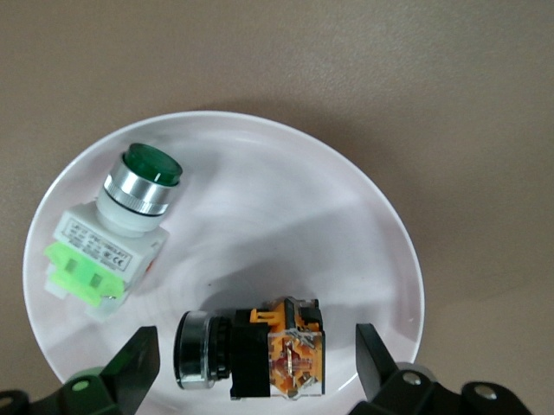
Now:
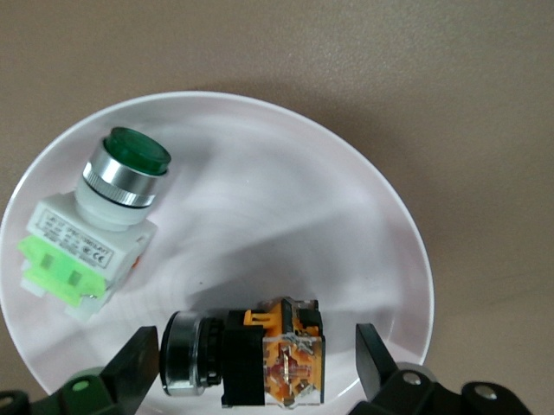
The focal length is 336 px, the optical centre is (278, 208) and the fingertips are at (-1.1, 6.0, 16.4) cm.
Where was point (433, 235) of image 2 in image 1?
[423, 237]
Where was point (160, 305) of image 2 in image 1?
[172, 306]
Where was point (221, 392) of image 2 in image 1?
[229, 385]
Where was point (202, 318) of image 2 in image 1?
[211, 317]
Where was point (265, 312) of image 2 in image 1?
[269, 311]
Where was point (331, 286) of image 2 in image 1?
[329, 284]
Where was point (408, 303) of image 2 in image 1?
[400, 300]
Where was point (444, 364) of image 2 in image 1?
[438, 358]
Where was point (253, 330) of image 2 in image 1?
[259, 327]
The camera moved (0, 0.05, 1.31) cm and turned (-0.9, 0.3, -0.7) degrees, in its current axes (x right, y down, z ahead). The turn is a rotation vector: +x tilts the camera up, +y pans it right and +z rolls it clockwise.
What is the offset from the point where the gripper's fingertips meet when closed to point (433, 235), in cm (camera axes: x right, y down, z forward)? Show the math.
In image 1: (423, 237)
Lens distortion: small
With the camera's turn undone = (423, 237) rotated by (0.9, -0.3, 0.7) degrees = (420, 233)
Disparity in x = 420 - 433 = -13 px
Pixels from centre = 420 - 278 = 142 px
Depth = (focal length * move right - pixels from centre * move ahead) / disparity = (336 * 0 - 142 * 1.31) / (-13) = (0 - 186.02) / (-13) = -186.02 / (-13) = 14.3 cm
Right of the camera = (x - centre x) * depth / focal length = (433 - 278) * 14.3 / 336 = 6.6 cm
Down from the camera = (y - centre y) * depth / focal length = (235 - 208) * 14.3 / 336 = 1.1 cm
From the fingertips = (right, down, depth) - fingertips = (6.6, 1.1, 14.3) - (-1.1, 6.0, 16.4) = (7.7, -4.9, -2.1) cm
Between the fingers? no
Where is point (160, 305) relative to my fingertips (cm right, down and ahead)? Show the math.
In image 1: (172, 306)
Lens distortion: small
With the camera's turn undone = (172, 306) rotated by (0.9, -0.3, 0.7) degrees = (169, 299)
Disparity in x = 169 - 160 = 9 px, too small to triangulate
Depth by eye ≈ 16.3 cm
Right of the camera = (x - centre x) * depth / focal length = (160 - 278) * 16.3 / 336 = -5.7 cm
Down from the camera = (y - centre y) * depth / focal length = (305 - 208) * 16.3 / 336 = 4.7 cm
From the fingertips = (right, down, depth) - fingertips = (-5.7, 4.7, 16.3) - (-1.1, 6.0, 16.4) = (-4.6, -1.3, -0.1) cm
Between the fingers? maybe
